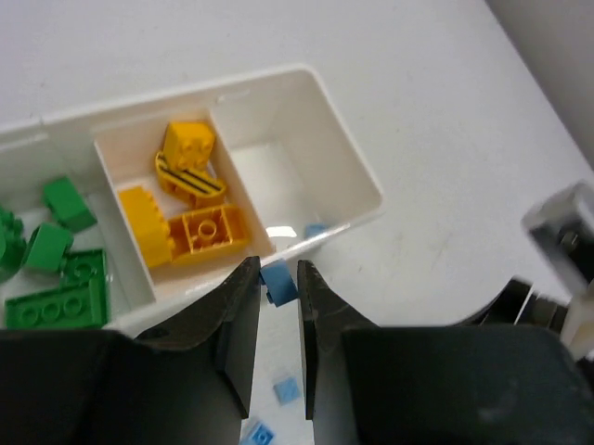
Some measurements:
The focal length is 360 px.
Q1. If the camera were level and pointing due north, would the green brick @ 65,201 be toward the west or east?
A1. West.

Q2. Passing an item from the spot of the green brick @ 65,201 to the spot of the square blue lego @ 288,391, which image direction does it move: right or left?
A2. Right.

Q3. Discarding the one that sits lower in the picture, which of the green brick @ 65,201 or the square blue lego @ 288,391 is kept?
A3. The green brick.

